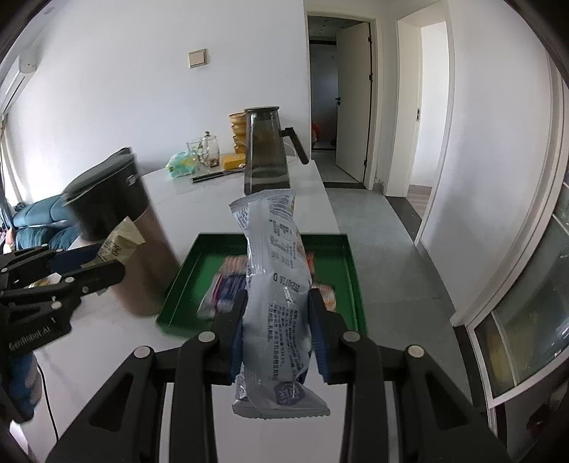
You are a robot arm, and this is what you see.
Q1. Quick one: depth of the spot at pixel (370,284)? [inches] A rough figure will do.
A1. approx. 51 in

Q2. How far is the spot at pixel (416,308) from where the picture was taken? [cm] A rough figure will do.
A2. approx. 110 cm

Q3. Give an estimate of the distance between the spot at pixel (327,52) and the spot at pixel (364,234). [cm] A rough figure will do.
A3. approx. 305 cm

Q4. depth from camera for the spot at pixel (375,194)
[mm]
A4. approx. 2245 mm

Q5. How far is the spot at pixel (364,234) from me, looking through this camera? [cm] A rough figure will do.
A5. approx. 169 cm

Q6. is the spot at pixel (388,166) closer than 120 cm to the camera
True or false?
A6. false

